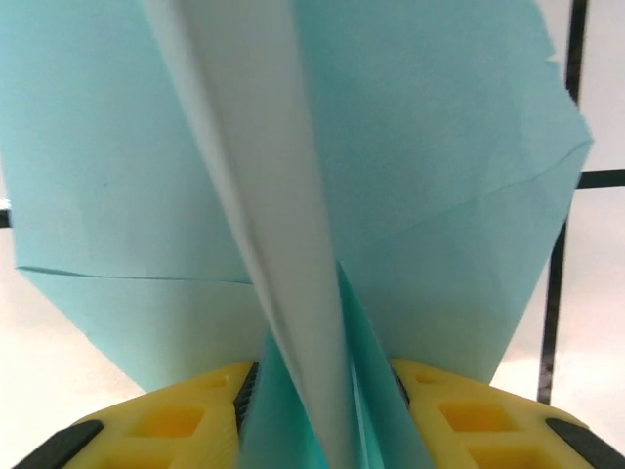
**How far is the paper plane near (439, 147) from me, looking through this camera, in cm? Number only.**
8.4

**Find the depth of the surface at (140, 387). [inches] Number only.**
3.7

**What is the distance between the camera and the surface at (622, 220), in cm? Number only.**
9.5

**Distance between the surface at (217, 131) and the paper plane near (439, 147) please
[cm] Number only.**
4.8

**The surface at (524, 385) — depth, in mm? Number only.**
104

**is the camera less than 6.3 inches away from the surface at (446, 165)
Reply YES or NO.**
YES.

